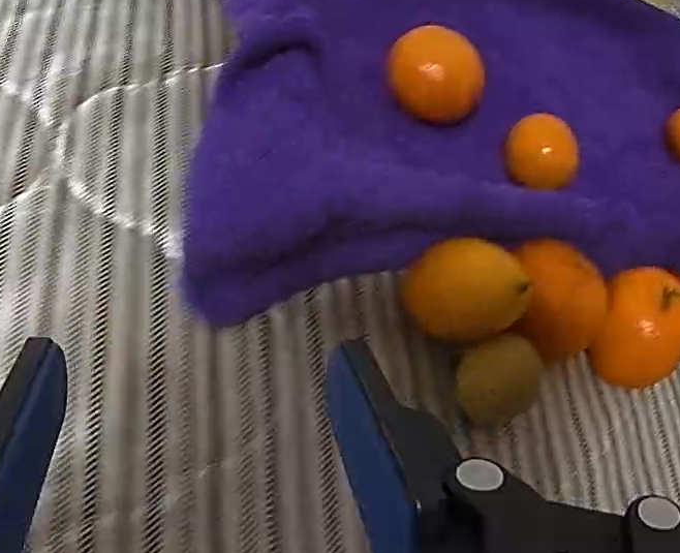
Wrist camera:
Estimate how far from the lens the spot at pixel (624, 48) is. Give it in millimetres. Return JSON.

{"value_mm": 384}

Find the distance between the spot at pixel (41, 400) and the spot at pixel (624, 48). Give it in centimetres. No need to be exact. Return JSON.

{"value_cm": 42}

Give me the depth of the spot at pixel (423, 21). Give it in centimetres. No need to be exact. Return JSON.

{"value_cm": 31}

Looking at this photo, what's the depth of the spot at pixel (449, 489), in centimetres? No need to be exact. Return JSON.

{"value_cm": 8}

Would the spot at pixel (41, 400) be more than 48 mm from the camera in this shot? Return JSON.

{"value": true}

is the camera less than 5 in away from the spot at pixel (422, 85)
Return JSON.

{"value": false}

